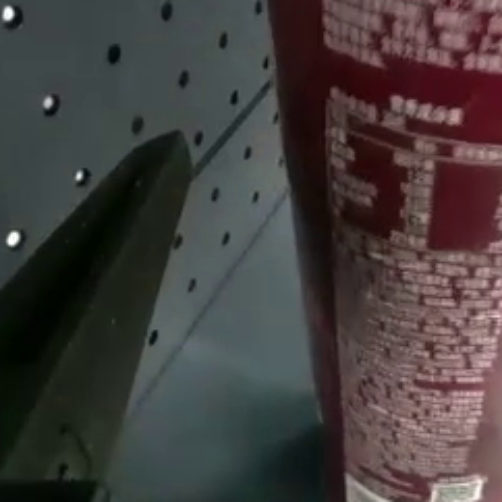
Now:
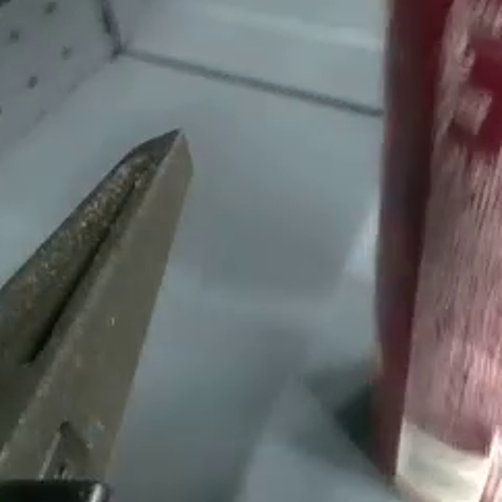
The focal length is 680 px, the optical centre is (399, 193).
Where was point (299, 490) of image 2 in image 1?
out of view
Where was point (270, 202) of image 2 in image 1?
out of view
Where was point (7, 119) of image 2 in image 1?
[237, 243]
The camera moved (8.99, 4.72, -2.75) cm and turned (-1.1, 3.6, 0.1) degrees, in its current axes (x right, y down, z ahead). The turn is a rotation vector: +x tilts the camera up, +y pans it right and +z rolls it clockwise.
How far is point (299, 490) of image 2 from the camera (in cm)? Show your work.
In image 1: out of view, so can't triangulate
Depth by eye ≈ 19.2 cm
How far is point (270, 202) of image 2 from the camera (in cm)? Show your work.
In image 1: out of view, so can't triangulate
Depth by eye ≈ 27.0 cm
